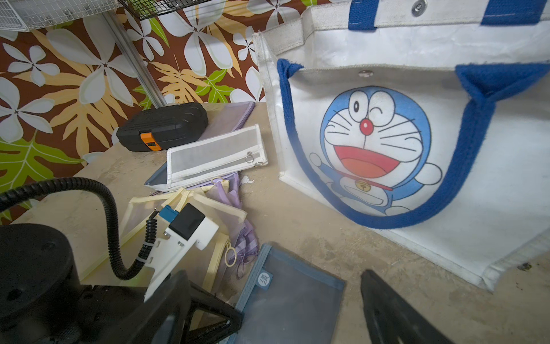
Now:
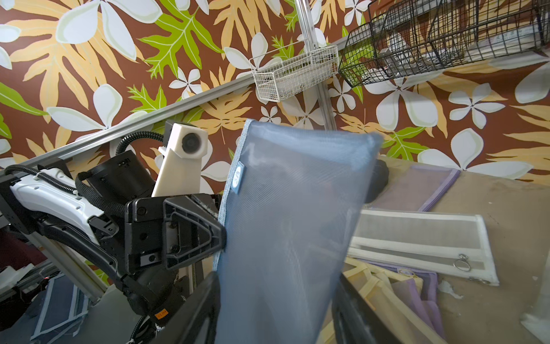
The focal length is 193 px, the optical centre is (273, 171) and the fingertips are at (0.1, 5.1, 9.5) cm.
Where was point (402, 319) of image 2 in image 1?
[210, 210]
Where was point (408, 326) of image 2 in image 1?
[212, 211]
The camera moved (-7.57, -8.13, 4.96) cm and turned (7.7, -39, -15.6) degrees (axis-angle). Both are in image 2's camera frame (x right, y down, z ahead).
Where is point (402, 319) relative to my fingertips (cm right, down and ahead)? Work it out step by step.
Same point in image 1: (210, 210)
Lens distortion: small, but non-square pixels can throw off triangulation
Estimated depth: about 24.8 cm
Right of the camera: about 16.5 cm
Down from the camera: about 17.8 cm
Offset = (right, down, depth) - fingertips = (16.5, 17.8, 24.8) - (0.1, 5.1, 9.5) = (16.4, 12.7, 15.3) cm
Between the fingers? no
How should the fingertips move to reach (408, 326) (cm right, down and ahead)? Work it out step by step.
Same point in image 1: (212, 211)
Lens distortion: small, but non-square pixels can throw off triangulation
Estimated depth: about 24.2 cm
Right of the camera: about 16.9 cm
Down from the camera: about 18.1 cm
Offset = (right, down, depth) - fingertips = (16.9, 18.1, 24.2) - (0.1, 5.1, 9.5) = (16.8, 13.0, 14.7) cm
Between the fingers? no
